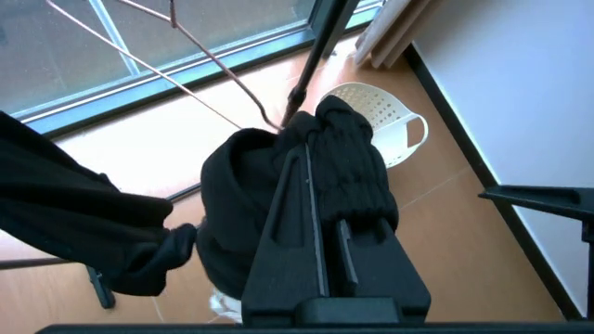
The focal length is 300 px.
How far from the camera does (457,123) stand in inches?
64.43

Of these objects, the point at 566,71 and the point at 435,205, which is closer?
the point at 566,71

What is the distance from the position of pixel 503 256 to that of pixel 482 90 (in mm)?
864

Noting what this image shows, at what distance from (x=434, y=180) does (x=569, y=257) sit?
69.9 cm

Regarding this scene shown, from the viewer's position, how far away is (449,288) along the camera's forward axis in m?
1.446

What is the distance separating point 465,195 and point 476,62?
67.1 cm

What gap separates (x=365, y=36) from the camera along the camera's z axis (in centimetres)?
149.5

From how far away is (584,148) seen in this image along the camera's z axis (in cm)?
119.4

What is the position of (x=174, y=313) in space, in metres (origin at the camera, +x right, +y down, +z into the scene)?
(-0.473, 0.577, 1.203)

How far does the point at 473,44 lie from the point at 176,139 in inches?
56.37

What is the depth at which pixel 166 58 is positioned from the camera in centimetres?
131.6

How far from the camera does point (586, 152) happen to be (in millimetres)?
1197

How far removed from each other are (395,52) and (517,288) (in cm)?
136.5

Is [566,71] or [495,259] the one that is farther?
[495,259]

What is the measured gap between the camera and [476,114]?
5.046 feet

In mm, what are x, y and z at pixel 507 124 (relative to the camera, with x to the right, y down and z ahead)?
(1016, -211, 1420)

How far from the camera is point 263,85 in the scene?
1.470m

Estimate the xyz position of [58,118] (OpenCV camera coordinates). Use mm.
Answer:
(-963, -208, 1227)

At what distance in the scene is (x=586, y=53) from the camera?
1070 millimetres

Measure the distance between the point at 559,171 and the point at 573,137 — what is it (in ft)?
0.550
